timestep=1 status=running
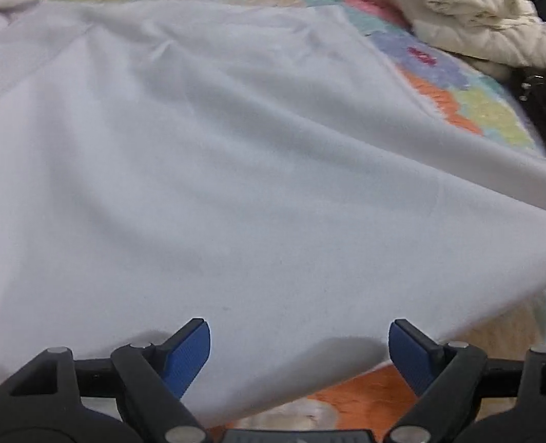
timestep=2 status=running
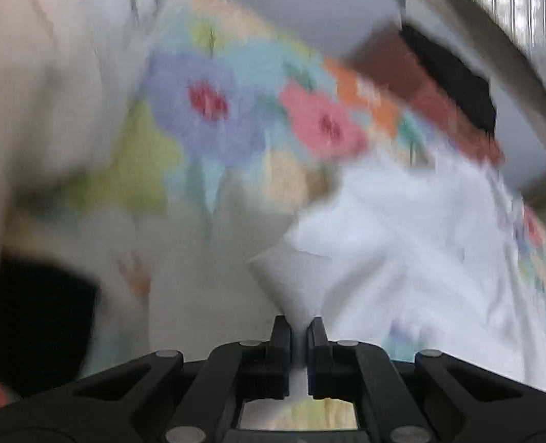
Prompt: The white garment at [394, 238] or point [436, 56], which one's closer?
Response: The white garment at [394, 238] is closer to the camera.

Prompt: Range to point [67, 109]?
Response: Roughly 17.7 centimetres from the viewpoint.

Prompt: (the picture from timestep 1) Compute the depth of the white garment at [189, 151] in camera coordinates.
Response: It's 24.5 centimetres away.

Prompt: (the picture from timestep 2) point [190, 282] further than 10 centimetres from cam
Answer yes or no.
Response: Yes

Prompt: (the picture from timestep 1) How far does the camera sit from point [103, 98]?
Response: I'd say 26.6 centimetres.

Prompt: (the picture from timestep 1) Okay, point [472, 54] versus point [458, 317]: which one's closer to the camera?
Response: It's point [458, 317].

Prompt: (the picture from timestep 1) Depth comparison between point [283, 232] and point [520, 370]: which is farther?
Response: Point [283, 232], it's more distant.

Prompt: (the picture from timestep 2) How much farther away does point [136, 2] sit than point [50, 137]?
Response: 6.4 centimetres farther.

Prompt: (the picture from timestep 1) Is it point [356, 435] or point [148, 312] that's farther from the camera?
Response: Point [148, 312] is the more distant one.

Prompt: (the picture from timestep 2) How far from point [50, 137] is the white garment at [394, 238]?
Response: My estimate is 37.6 centimetres.

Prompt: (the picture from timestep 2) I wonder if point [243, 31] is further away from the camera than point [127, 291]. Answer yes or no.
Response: Yes

